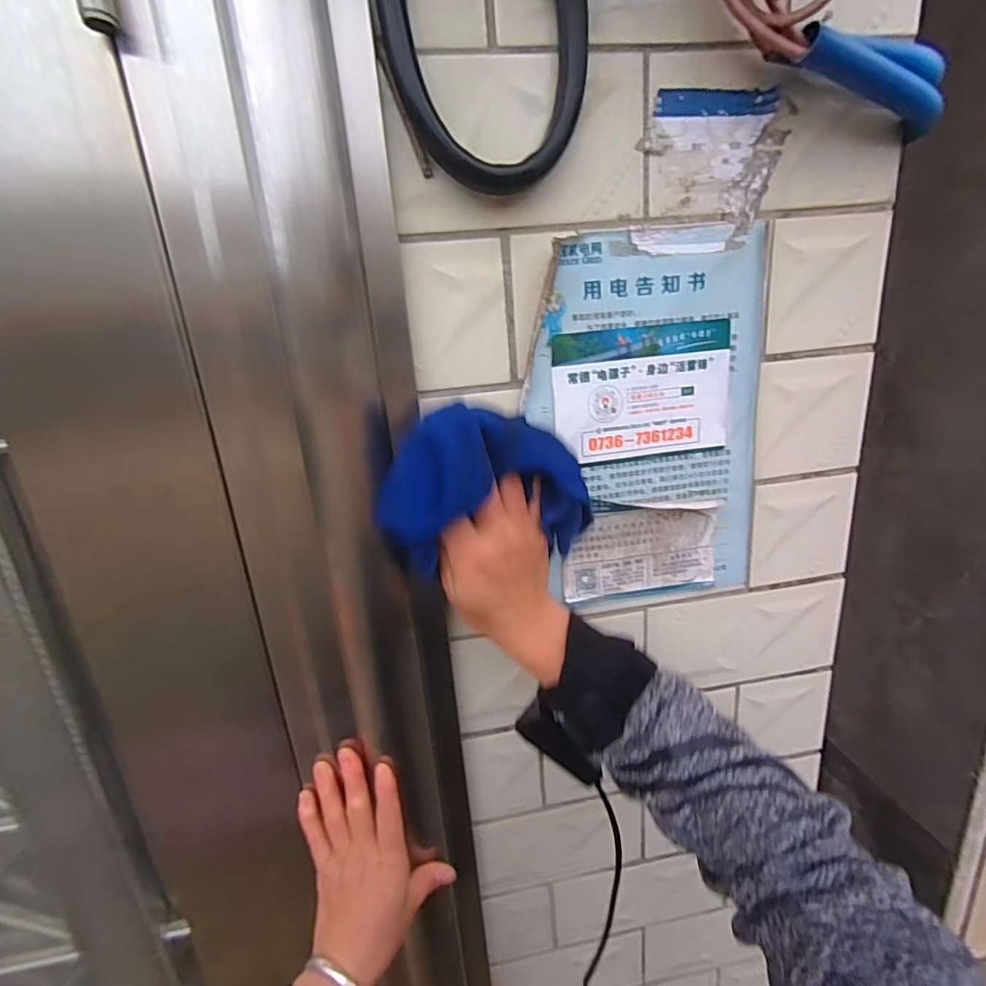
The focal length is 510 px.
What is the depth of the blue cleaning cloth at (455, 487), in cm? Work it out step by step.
Edges: (374, 502), (591, 502)
Physical span ≈ 15.2 cm
Span in pixels = 591 - 374 = 217 px
Distance = focal length * physical span / span in pixels = 510 * 15.2 / 217 = 35.7 cm
